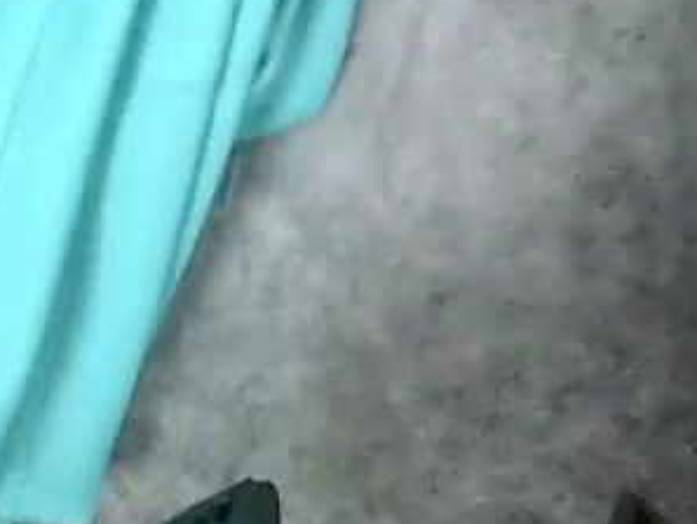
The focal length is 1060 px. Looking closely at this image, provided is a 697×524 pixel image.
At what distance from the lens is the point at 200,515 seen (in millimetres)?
120

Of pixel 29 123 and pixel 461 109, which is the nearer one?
pixel 29 123

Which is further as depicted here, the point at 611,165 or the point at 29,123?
the point at 611,165

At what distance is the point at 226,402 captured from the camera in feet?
0.530

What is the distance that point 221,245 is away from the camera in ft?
0.531

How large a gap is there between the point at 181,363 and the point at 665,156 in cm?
8.5

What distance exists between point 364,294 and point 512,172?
0.031m

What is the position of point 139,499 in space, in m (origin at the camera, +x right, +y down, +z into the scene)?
(-0.032, 0.036, 0.159)

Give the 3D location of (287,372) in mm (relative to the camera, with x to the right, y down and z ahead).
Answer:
(-10, 17, 164)

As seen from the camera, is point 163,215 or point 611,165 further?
point 611,165

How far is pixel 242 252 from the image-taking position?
16.2 centimetres

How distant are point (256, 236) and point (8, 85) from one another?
4.1 centimetres

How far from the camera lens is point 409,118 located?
16.7 centimetres

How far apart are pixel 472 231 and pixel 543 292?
16 millimetres

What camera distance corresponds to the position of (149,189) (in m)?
0.142

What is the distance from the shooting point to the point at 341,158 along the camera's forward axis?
16.5 cm

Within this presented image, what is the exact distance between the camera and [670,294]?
176 millimetres

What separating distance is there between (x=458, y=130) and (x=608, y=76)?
0.027 metres

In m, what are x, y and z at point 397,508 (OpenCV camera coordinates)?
(0.008, 0.039, 0.167)

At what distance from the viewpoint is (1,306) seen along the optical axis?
0.450 feet
